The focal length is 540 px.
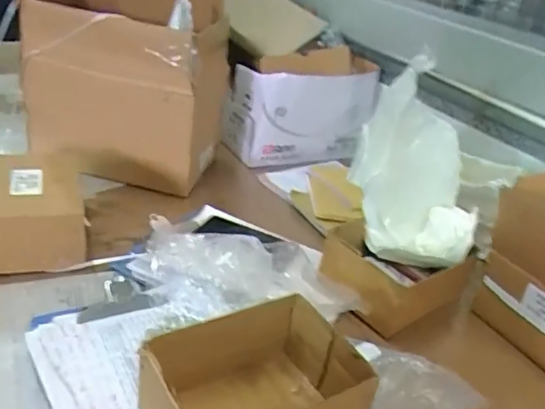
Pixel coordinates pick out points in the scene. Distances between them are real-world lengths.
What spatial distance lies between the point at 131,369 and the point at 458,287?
19.14 inches

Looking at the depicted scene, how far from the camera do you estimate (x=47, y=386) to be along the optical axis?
22.42 inches

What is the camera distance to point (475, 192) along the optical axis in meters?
0.86

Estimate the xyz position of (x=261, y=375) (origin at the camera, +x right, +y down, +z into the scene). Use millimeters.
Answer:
(-12, 200, 627)

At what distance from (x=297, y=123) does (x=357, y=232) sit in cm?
35.4

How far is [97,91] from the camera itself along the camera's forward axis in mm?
966

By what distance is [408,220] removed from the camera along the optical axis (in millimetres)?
808

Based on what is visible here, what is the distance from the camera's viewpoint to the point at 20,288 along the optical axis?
71.5cm

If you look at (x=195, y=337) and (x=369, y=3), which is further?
(x=369, y=3)

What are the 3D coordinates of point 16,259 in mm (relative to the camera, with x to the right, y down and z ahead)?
(-359, 77, 753)

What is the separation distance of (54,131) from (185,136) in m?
0.35

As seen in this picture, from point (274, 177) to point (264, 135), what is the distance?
90 mm

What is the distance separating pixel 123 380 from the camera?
0.59 metres

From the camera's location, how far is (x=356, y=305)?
679 mm

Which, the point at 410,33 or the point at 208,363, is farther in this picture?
the point at 410,33

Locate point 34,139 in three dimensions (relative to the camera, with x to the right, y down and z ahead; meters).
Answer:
(-0.569, -0.156, 1.287)

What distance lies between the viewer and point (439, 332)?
0.81m

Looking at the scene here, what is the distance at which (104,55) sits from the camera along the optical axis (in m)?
0.83

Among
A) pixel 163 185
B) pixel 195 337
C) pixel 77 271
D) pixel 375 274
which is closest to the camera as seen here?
pixel 195 337

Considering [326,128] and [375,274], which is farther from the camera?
[326,128]

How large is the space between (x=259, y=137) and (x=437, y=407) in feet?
2.18

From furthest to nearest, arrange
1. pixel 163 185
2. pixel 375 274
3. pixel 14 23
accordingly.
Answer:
pixel 14 23, pixel 163 185, pixel 375 274

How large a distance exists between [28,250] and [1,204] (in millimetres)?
71
